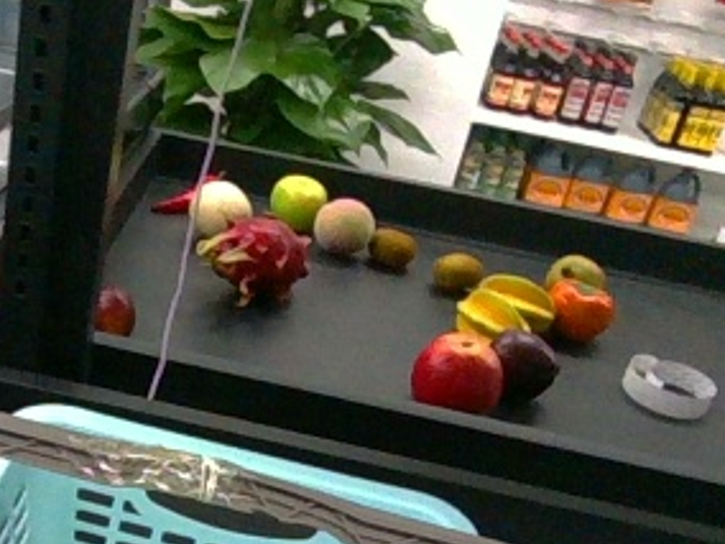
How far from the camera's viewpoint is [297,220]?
5.112 ft

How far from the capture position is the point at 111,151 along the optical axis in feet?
2.804

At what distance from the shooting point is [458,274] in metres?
1.502

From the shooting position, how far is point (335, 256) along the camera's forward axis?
1.556 meters

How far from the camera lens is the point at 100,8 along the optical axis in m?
0.796

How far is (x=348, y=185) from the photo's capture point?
1.671 m

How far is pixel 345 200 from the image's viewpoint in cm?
152.8

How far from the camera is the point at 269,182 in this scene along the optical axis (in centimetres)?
167.8

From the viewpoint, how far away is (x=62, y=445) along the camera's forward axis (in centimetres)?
37.8
